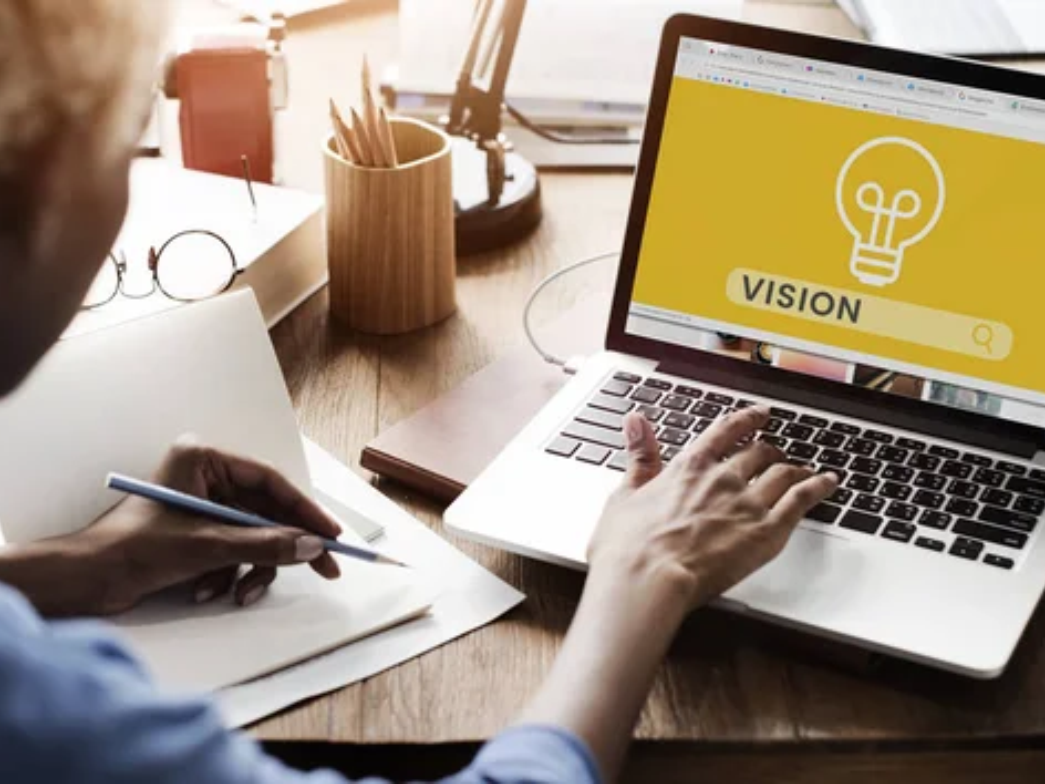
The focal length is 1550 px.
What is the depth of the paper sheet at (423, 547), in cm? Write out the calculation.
Edges: (394, 502), (232, 724)
True size parallel to the image plane ≈ 17.9 cm
Apparent size = sqrt((394 - 232)^2 + (724 - 502)^2) = 275 px
Distance from the camera = focal length * true size / apparent size = 1550 * 17.9 / 275 = 100.9 cm
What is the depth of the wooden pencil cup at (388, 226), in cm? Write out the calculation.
Edges: (394, 117), (403, 334)
True size parallel to the image plane ≈ 18.2 cm
Apparent size = sqrt((403 - 394)^2 + (334 - 117)^2) = 217 px
Distance from the camera = focal length * true size / apparent size = 1550 * 18.2 / 217 = 130.0 cm
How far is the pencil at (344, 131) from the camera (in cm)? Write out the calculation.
Edges: (331, 98), (362, 166)
True size parallel to the image plane ≈ 6.1 cm
Apparent size = sqrt((362 - 331)^2 + (166 - 98)^2) = 75 px
Distance from the camera = focal length * true size / apparent size = 1550 * 6.1 / 75 = 126.1 cm
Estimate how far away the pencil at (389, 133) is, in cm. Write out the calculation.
Edges: (381, 106), (392, 167)
True size parallel to the image plane ≈ 5.1 cm
Apparent size = sqrt((392 - 381)^2 + (167 - 106)^2) = 62 px
Distance from the camera = focal length * true size / apparent size = 1550 * 5.1 / 62 = 127.5 cm
